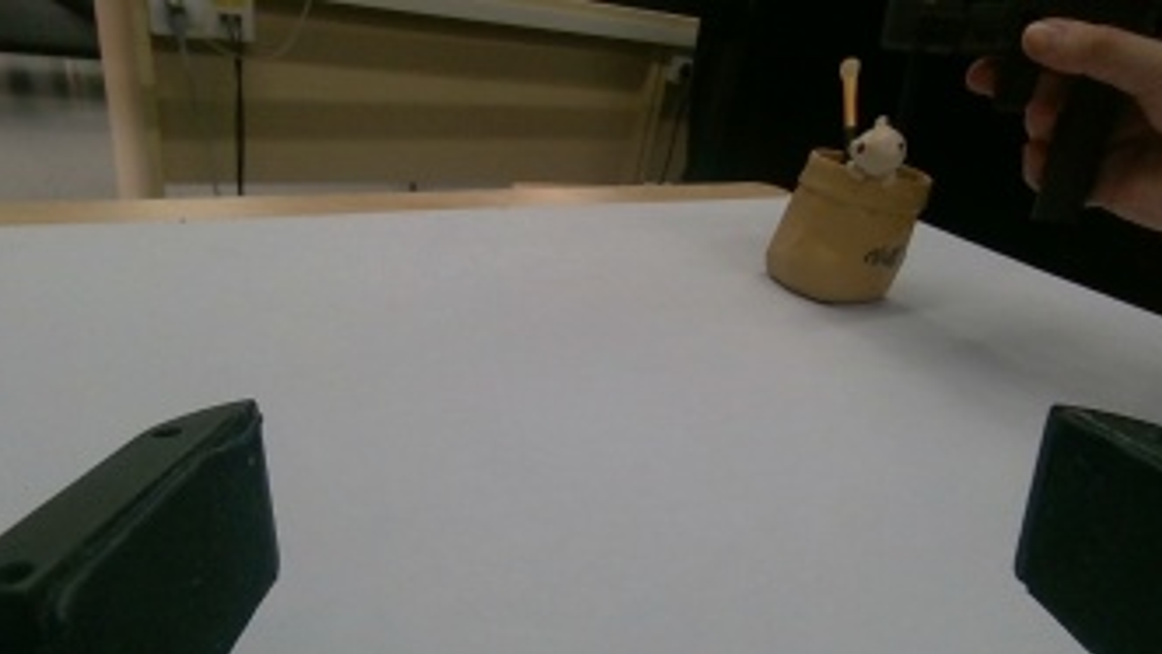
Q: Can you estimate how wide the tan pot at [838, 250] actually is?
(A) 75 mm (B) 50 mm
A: (A) 75 mm
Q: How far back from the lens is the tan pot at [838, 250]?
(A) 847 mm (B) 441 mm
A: (B) 441 mm
